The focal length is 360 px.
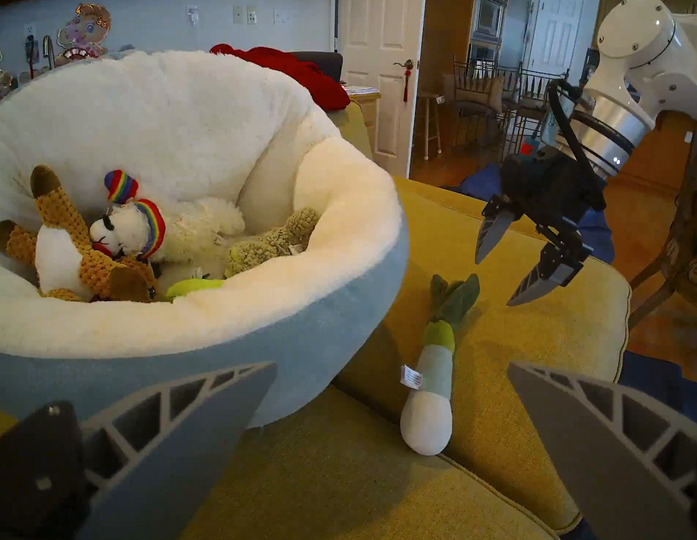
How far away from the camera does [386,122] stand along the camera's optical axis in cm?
270.6

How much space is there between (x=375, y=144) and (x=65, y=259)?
9.114 ft

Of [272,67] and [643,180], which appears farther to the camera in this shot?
[643,180]

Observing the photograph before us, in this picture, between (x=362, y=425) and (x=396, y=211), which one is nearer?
(x=396, y=211)

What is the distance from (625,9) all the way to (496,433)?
1.478ft

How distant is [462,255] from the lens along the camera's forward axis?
0.624m

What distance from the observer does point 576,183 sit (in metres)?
0.316

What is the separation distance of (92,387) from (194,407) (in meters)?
0.160

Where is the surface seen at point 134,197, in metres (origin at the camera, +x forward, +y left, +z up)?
(0.358, 0.219, 0.073)

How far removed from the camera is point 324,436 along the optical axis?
1.149ft

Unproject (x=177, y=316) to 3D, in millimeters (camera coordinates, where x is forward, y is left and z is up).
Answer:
(210, 101, -27)

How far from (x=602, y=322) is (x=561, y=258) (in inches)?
11.43

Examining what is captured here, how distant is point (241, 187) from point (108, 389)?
0.345 meters

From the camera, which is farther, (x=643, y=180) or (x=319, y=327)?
(x=643, y=180)

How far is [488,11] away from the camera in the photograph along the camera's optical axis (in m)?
3.164

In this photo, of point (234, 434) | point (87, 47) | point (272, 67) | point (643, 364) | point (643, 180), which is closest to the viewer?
point (234, 434)

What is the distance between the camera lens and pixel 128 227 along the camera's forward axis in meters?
0.338

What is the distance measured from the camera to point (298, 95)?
48.1cm

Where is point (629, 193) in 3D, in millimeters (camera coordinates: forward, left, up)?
(3000, -2730, 755)

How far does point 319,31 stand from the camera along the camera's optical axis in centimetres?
253.5

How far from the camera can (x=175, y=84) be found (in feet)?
1.226

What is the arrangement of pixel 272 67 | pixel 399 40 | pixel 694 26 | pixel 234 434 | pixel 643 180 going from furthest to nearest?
pixel 643 180
pixel 399 40
pixel 272 67
pixel 694 26
pixel 234 434

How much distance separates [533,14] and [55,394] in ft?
18.628
